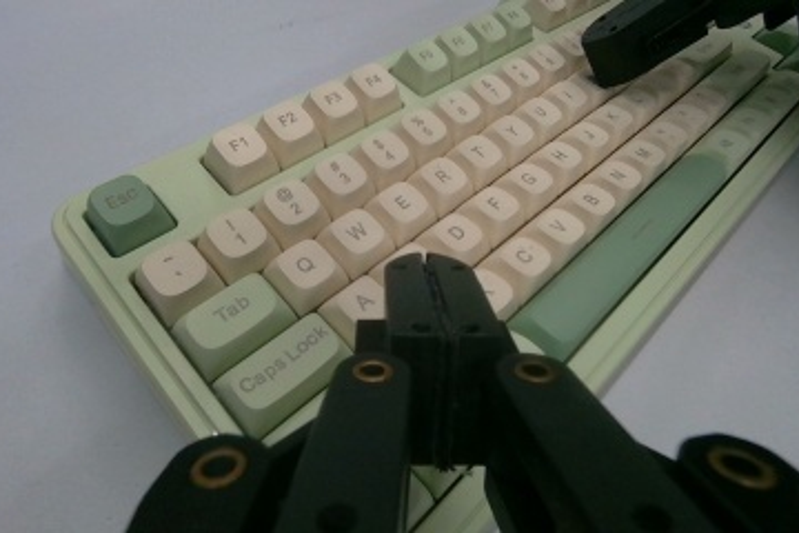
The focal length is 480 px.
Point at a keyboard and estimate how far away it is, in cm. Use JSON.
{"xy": [462, 152], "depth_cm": 16.7}
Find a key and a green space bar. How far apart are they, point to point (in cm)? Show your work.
Key: pixel (229, 325), depth ≈ 12.1 cm
Green space bar: pixel (560, 316), depth ≈ 13.5 cm
Gap in the image plane ≈ 8.8 cm
Depth gap = 13.5 - 12.1 = 1.4 cm
Straight-line distance = √(gap in the image plane² + depth gap²) = √(8.8² + 1.4²) = 8.9 cm
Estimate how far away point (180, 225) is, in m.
0.14
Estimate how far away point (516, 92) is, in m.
0.19
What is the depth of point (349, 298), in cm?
13.0
